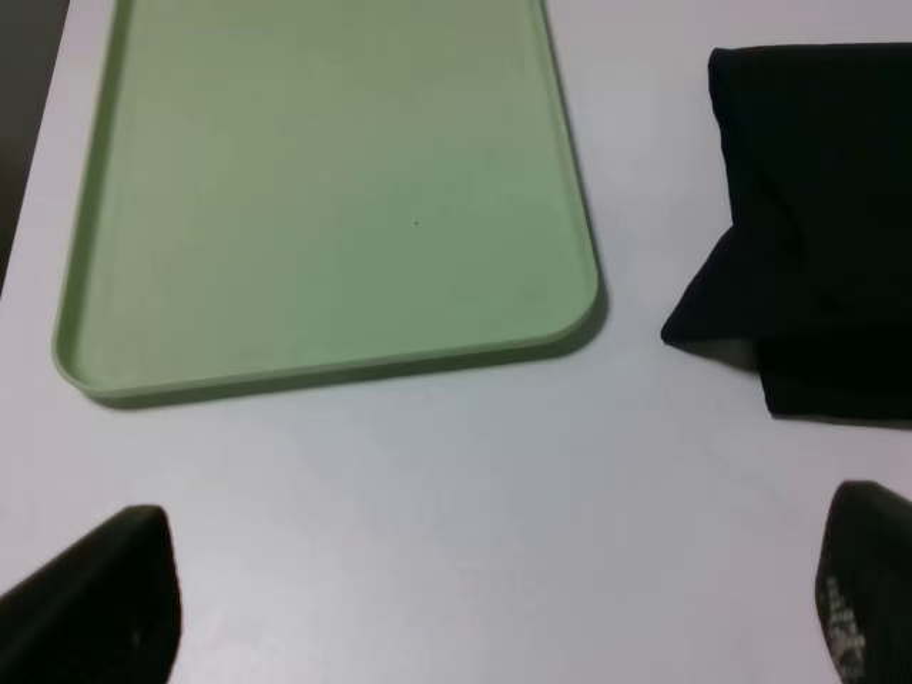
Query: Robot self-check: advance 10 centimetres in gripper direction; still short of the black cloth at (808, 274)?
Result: yep
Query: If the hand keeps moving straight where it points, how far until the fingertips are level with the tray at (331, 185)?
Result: About 35.9 centimetres.
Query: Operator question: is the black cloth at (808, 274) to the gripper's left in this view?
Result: nope
